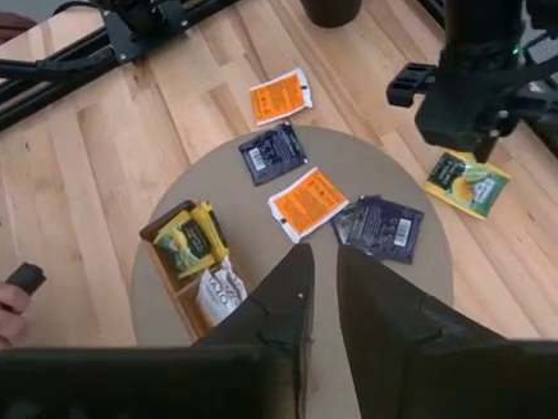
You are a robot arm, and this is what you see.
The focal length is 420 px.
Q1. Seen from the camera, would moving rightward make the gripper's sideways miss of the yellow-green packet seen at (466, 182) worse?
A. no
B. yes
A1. A

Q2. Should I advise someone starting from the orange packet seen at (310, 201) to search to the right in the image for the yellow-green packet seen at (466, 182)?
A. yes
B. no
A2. A

